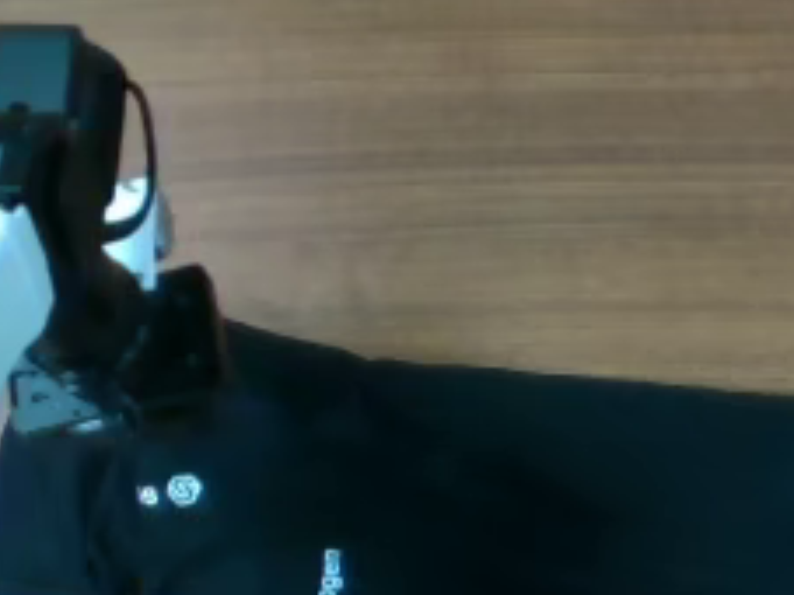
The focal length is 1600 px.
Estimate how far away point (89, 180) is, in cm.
61.6
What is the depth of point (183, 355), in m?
0.742
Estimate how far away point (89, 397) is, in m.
0.734
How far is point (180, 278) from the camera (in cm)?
75.5
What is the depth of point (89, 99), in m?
0.676
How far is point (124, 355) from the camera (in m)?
0.711
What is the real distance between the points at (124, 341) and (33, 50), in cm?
12.7
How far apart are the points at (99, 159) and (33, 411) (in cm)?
13.4
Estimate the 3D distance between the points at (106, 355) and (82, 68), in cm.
12.2
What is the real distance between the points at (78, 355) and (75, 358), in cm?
0.2
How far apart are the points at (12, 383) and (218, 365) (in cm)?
10.0
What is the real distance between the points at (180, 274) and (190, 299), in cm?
1.4
